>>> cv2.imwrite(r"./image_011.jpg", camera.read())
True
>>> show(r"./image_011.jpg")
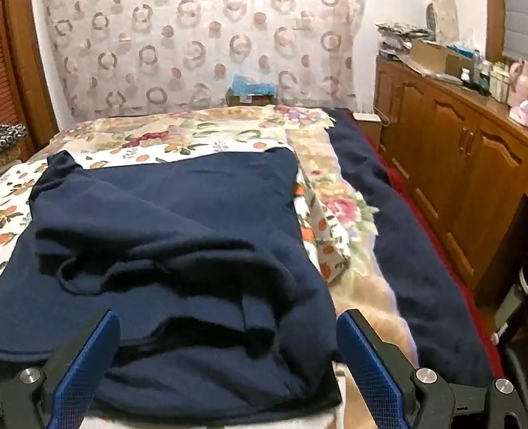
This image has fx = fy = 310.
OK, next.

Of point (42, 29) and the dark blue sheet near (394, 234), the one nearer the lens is the dark blue sheet near (394, 234).
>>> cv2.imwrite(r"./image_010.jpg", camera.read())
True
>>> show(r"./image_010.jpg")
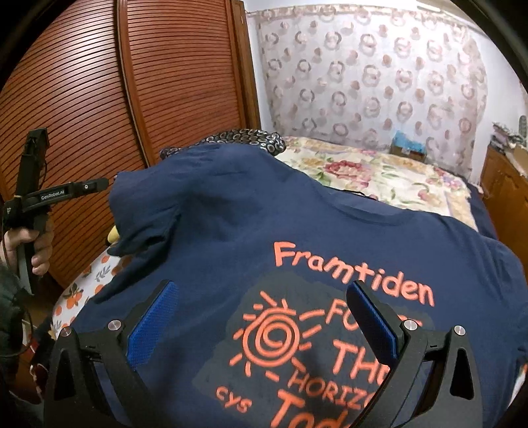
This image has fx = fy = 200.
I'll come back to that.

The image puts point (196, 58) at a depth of 713 mm.
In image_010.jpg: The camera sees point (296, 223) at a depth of 254 mm.
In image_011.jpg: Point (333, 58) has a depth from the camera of 1728 mm.
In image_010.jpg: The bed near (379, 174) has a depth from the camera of 818 mm.
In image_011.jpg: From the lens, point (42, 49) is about 1493 mm away.
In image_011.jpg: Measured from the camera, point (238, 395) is 144 mm away.
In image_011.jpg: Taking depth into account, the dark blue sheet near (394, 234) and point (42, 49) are 2348 mm apart.
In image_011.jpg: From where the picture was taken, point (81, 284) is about 195 mm away.
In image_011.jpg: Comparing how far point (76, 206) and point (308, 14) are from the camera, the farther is point (308, 14).
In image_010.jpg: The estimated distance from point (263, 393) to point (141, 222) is 249 mm.
